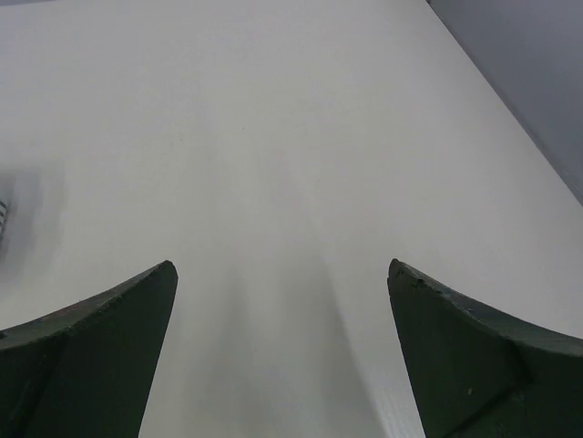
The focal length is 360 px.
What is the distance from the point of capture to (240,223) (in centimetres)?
25.2

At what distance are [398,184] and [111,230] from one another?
0.211m

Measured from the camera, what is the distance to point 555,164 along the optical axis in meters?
0.294

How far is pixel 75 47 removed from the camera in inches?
14.28

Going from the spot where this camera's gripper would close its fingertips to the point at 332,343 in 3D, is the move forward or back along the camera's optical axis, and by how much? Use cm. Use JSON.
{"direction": "forward", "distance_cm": 5.9}

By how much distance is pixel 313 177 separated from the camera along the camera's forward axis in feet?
0.897

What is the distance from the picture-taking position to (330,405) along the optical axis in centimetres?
19.1

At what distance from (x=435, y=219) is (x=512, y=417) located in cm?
19.7

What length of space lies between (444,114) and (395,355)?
0.701ft

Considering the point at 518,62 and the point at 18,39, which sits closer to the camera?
the point at 518,62

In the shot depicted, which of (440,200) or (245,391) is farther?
(440,200)

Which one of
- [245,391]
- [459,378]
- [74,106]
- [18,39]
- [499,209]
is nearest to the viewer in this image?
[459,378]

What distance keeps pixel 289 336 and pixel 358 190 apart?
4.68 inches

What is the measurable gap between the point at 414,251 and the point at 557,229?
0.348ft

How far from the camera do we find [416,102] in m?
0.318

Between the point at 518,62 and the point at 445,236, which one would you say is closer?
the point at 445,236

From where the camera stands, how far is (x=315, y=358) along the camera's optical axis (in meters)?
0.204

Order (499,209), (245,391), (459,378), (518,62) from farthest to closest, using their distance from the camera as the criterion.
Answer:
(518,62) → (499,209) → (245,391) → (459,378)

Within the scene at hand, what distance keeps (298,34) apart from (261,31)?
39 millimetres

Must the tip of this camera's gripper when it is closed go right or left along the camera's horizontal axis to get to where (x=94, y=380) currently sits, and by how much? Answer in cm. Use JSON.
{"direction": "left", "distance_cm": 4.4}

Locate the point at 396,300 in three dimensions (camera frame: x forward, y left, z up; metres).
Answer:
(0.139, -0.041, -0.031)

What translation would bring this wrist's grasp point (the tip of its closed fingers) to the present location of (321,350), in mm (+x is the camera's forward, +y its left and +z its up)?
(57, -21, -54)

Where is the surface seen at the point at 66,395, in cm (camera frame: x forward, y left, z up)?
(7.5, 4.8, -3.7)

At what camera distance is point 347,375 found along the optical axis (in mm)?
199

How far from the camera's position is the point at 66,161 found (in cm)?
28.2

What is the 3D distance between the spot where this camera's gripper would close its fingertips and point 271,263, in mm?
87

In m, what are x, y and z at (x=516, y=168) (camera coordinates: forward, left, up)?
(0.278, -0.177, 0.042)
